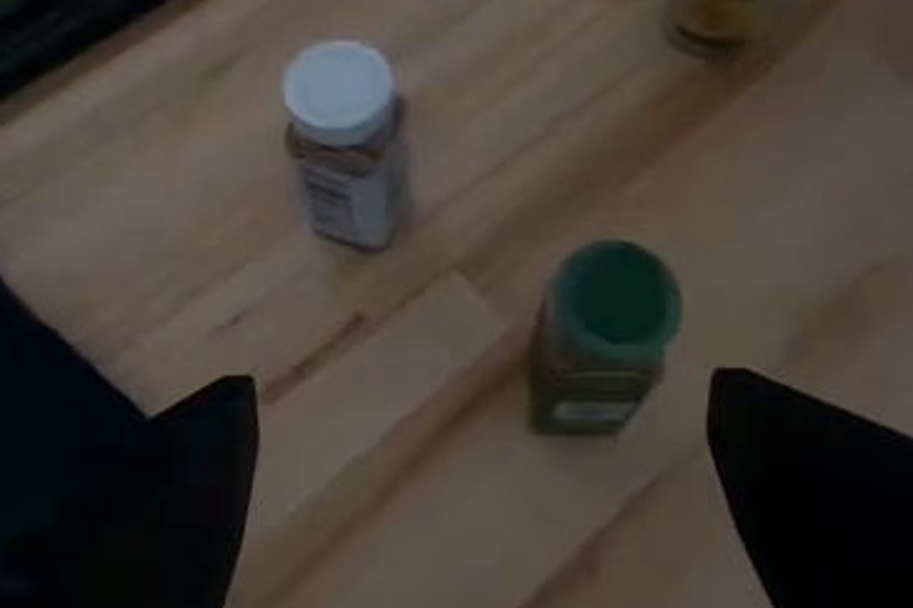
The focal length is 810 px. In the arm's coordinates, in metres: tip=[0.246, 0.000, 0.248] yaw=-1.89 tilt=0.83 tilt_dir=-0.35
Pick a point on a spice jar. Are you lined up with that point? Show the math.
Spice jar: at (341, 138)
Where the gripper would land if it went straight down: (421, 597)
Offset right in the image ≈ -0.034 m
Offset up in the image ≈ 0.163 m
Image right, in the arm's axes = (cos(yaw), sin(yaw)) = (cos(-1.89), sin(-1.89)) = (-0.314, -0.949)
Image up, in the arm's axes = (-sin(yaw), cos(yaw)) = (0.949, -0.314)
Move = offset right × image right + offset up × image up = -0.034 × (-0.314, -0.949) + 0.163 × (0.949, -0.314) = (0.165, -0.019) m
Target = tip + move = (0.246, 0.000) + (0.165, -0.019) = (0.411, -0.019) m
Distance to move = √(0.165² + (-0.019)²) = 0.166 m
Lined up (within 0.02 m)? 0.166 ≥ 0.02, so no
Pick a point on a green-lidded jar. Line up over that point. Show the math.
Green-lidded jar: at (609, 321)
Where the gripper would land if it went straight down: (421, 597)
Offset right in the image ≈ 0.061 m
Offset up in the image ≈ 0.078 m
Image right, in the arm's axes = (cos(yaw), sin(yaw)) = (cos(-1.89), sin(-1.89)) = (-0.314, -0.949)
Image up, in the arm's axes = (-sin(yaw), cos(yaw)) = (0.949, -0.314)
Move = offset right × image right + offset up × image up = 0.061 × (-0.314, -0.949) + 0.078 × (0.949, -0.314) = (0.055, -0.082) m
Target = tip + move = (0.246, 0.000) + (0.055, -0.082) = (0.301, -0.082) m
Distance to move = √(0.055² + (-0.082)²) = 0.099 m
Lined up before the move (within 0.02 m)? 0.099 ≥ 0.02, so no
